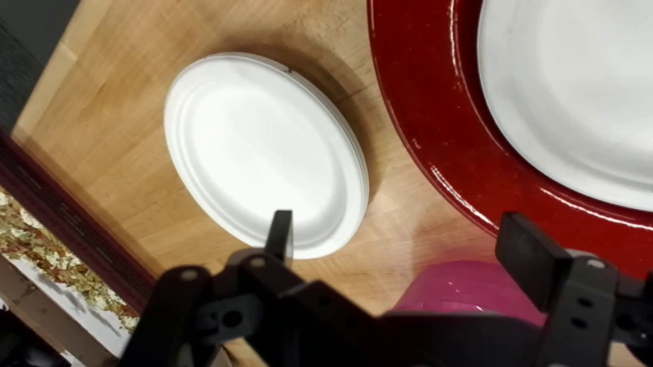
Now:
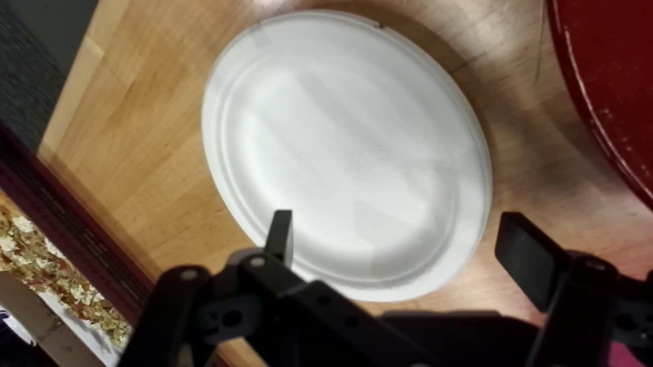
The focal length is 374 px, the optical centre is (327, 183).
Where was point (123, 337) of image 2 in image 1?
[98, 297]
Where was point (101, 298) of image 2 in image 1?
[77, 263]
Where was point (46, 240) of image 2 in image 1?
[21, 212]
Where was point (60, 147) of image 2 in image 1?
[35, 130]
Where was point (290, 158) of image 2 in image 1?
[234, 152]
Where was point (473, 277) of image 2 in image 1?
[368, 240]
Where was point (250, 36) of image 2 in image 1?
[198, 67]
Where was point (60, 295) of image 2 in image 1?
[36, 262]
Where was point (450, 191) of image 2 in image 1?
[342, 182]
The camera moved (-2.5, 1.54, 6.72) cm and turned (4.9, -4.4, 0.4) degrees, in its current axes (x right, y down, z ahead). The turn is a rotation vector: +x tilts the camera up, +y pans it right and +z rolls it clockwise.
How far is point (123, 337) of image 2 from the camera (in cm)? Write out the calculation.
Same point in image 1: (98, 297)
Lens distortion: small
With the camera's turn undone = (98, 297) rotated by (-4.9, 4.4, -0.4) degrees = (131, 329)
Parallax in x = 131 - 123 = 8 px, too small to triangulate
Depth by eye: about 48.4 cm
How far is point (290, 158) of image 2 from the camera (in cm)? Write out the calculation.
Same point in image 1: (234, 152)
Lens distortion: small
With the camera's turn undone = (234, 152) rotated by (-4.9, 4.4, -0.4) degrees = (264, 185)
Parallax in y = 185 - 158 = 27 px
Pixels from centre = 185 - 183 = 2 px
Depth = (focal length * move down - pixels from centre * move ahead) / parallax = (374 * 1.54 - 2 * 6.72) / 27 = (575.96 - 13.44) / 27 = 562.52 / 27 = 20.8 cm
